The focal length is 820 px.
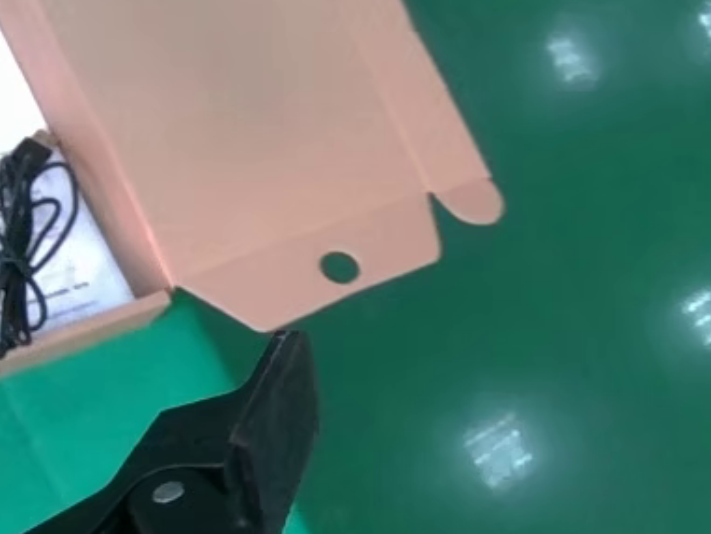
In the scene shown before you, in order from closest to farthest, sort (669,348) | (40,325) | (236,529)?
1. (236,529)
2. (40,325)
3. (669,348)

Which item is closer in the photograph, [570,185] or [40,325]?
[40,325]

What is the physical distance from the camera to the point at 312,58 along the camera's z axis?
1.916ft

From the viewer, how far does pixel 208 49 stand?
0.548 m

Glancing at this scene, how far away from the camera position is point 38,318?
474mm

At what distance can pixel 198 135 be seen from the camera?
0.523 meters

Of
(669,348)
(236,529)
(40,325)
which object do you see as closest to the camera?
(236,529)

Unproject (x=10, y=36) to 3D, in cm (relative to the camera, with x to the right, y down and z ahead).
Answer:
(-19.5, -13.2, 52.3)

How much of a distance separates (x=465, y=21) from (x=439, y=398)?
0.341m

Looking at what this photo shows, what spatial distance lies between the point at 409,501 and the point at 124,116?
0.291 metres

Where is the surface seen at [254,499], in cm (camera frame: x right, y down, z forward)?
(-1.4, 3.4, 12.1)

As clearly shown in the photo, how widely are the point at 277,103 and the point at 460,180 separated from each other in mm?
144

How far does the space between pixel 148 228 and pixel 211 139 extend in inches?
2.91

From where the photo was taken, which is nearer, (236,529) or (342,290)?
(236,529)

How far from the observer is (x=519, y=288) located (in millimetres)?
636

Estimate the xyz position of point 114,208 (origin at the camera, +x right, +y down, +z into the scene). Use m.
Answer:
(-0.133, -0.033, 0.500)

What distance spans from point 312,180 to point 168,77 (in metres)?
0.104

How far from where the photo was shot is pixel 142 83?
1.699 feet

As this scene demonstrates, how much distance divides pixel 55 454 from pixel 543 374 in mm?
340

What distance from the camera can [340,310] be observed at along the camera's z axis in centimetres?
55.5

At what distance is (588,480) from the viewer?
60.1cm

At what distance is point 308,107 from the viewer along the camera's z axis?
569 mm
